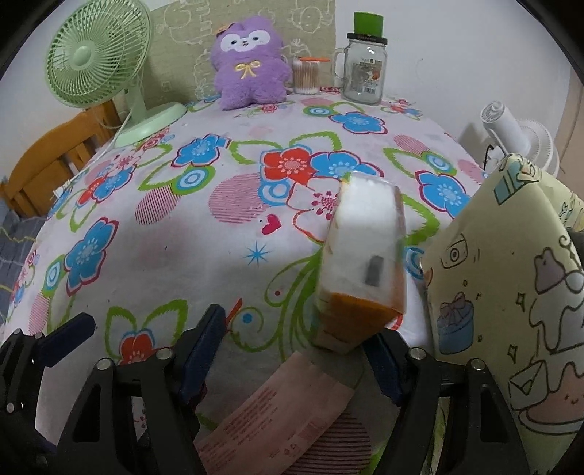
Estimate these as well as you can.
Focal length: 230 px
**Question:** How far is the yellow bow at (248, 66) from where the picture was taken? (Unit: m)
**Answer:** 0.278 m.

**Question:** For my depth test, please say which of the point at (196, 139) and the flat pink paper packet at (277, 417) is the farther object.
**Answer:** The point at (196, 139).

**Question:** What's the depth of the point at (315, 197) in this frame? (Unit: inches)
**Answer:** 7.0 in.

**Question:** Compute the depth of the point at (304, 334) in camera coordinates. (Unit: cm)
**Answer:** 11.6 cm.

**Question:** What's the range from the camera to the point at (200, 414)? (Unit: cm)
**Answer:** 8.9 cm.

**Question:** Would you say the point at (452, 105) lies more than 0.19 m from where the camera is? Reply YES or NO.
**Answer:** YES.

